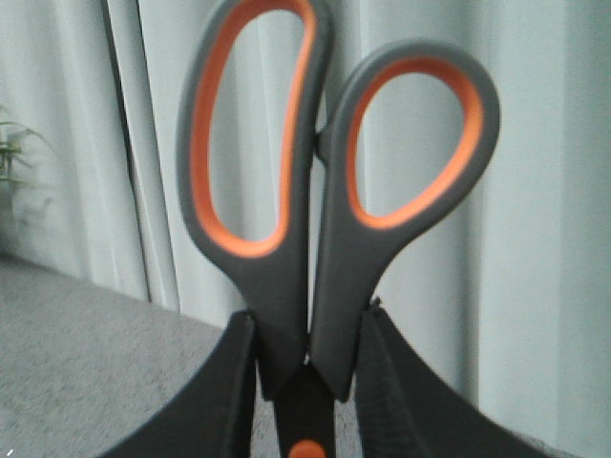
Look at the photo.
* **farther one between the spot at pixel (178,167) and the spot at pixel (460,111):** the spot at pixel (460,111)
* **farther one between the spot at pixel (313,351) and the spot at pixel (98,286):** the spot at pixel (98,286)
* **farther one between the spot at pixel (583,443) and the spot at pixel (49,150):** the spot at pixel (49,150)
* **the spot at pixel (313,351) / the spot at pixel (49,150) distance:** 815 millimeters
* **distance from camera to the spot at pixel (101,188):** 710 millimeters
